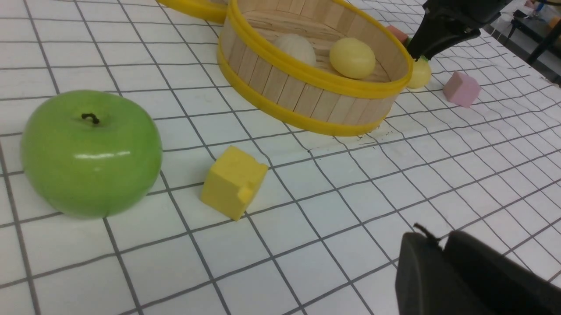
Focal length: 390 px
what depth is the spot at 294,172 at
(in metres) 0.362 m
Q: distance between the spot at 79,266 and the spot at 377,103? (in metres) 0.298 m
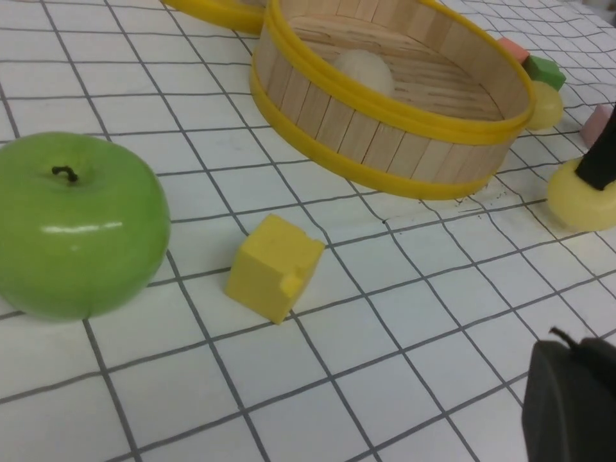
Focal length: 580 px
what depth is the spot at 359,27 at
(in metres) 0.511 m
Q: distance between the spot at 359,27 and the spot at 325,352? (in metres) 0.325 m
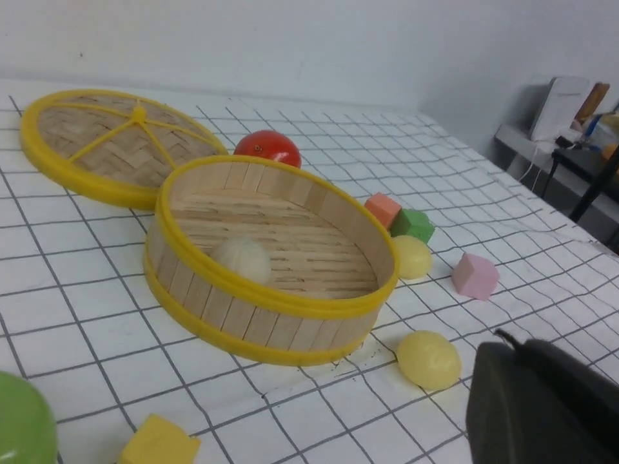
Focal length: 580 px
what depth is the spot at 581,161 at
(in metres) 1.220 m
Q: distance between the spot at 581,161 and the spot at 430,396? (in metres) 0.903 m
